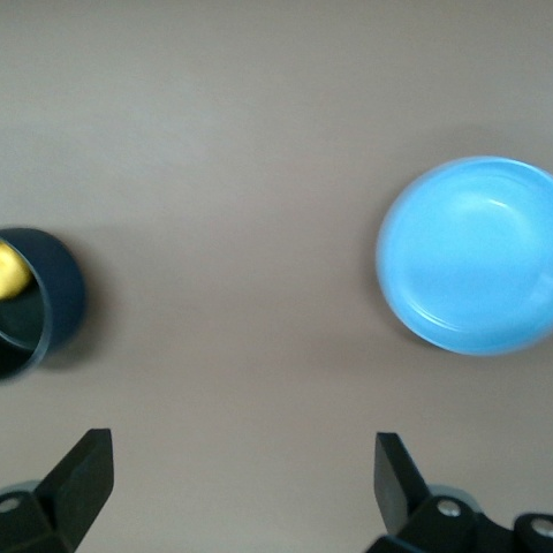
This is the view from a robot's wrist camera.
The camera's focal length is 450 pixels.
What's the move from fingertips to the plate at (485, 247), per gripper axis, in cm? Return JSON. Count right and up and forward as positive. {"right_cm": 22.9, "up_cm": 5.7, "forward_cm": 30.1}
